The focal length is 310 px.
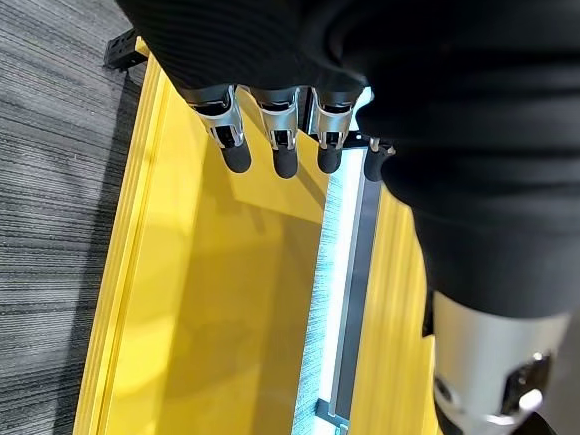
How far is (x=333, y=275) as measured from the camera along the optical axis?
1.016 metres

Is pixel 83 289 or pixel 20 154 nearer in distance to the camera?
pixel 20 154

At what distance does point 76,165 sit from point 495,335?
0.556 m

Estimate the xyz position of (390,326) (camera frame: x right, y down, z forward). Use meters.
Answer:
(0.054, 0.059, 0.164)

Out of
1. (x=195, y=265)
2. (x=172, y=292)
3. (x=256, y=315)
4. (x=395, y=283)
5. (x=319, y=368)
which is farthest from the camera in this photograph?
(x=319, y=368)

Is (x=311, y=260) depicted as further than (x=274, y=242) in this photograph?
Yes

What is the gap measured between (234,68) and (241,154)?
3.25 inches

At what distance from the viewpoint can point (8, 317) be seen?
0.417 meters

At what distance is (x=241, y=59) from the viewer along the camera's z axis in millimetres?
81

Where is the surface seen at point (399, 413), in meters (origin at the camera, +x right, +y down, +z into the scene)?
(0.055, 0.099, 0.151)

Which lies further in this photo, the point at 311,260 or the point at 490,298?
the point at 311,260

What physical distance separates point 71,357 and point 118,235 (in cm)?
25.5

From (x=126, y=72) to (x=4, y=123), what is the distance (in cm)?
19.0

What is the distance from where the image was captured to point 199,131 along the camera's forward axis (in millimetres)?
438

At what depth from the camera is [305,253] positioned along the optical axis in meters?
0.683

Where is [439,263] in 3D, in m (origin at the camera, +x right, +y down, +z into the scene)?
(0.029, 0.009, 0.060)

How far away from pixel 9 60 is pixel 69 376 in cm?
44.1

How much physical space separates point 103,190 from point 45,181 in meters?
0.074

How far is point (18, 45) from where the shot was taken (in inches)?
16.54

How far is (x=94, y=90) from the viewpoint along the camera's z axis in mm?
494

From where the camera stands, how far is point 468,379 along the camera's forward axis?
6.4 centimetres

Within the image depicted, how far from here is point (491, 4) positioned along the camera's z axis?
4.0 cm

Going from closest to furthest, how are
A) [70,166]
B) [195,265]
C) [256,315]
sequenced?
[195,265] < [70,166] < [256,315]
